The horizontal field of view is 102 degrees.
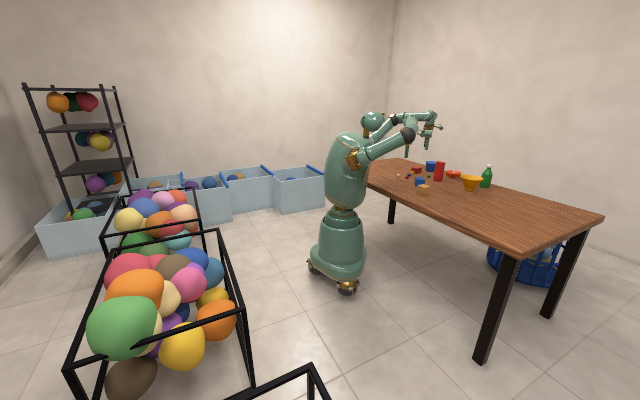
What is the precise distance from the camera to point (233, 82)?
356.7 centimetres

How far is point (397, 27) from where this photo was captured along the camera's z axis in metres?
4.34

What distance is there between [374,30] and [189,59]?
112.96 inches

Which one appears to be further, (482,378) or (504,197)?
(504,197)

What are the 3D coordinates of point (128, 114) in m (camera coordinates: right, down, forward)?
(-2.309, -1.031, 3.166)

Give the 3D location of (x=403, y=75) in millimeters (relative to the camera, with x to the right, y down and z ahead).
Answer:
(1399, -2086, 4399)

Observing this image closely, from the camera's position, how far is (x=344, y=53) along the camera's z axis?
414.6cm

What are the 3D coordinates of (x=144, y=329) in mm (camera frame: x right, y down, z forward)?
(-671, 495, 1004)

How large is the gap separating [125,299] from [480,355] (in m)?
1.77

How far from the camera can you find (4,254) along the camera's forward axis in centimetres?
226.9

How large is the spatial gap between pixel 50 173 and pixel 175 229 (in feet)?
7.47

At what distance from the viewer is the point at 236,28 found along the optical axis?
3379 millimetres

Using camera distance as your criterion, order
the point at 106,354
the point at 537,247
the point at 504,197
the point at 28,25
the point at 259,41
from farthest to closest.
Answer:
the point at 259,41 > the point at 28,25 > the point at 504,197 > the point at 537,247 > the point at 106,354

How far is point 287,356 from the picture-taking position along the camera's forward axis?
1.53m

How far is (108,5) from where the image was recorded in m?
2.79

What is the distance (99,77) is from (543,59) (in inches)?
188.75

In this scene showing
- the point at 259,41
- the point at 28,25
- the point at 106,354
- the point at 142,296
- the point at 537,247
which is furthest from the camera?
the point at 259,41

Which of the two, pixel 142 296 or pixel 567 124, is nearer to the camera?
pixel 142 296

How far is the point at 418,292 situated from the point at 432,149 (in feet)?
9.10

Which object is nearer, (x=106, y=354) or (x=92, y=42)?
(x=106, y=354)

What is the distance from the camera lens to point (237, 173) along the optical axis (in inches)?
142.50

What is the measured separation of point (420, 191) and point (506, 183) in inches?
86.16

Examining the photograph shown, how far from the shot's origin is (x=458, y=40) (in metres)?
3.48
